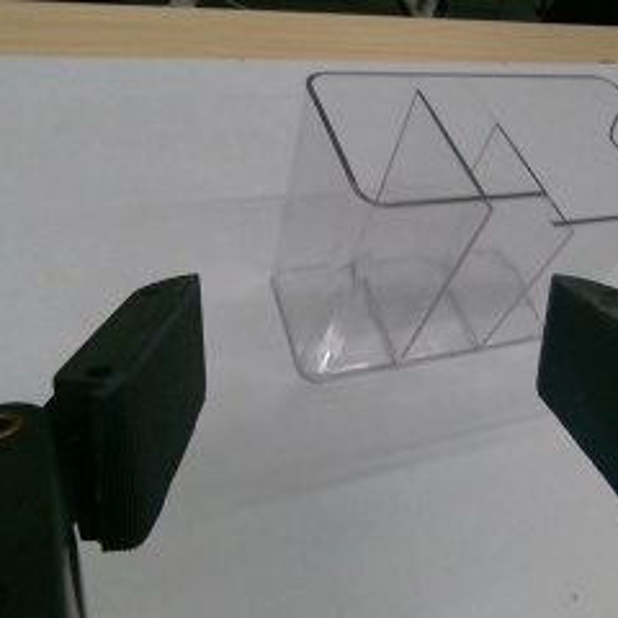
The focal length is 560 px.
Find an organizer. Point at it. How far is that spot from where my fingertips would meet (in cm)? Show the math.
Where the fingertips would meet: pixel (387, 318), depth ≈ 11.2 cm
Organizer: pixel (467, 186), depth ≈ 17.6 cm
Forward = object depth - fingertip depth = 17.6 - 11.2 = 6.4 cm
Right of the fingertips ≈ 3.1 cm
Down from the fingertips ≈ -4.1 cm
Distance = √(forward² + right² + down²) = √(6.4² + 3.1² + (-4.1)²) = 8.2 cm
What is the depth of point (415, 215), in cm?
15.8
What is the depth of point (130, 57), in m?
0.36
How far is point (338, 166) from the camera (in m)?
0.16
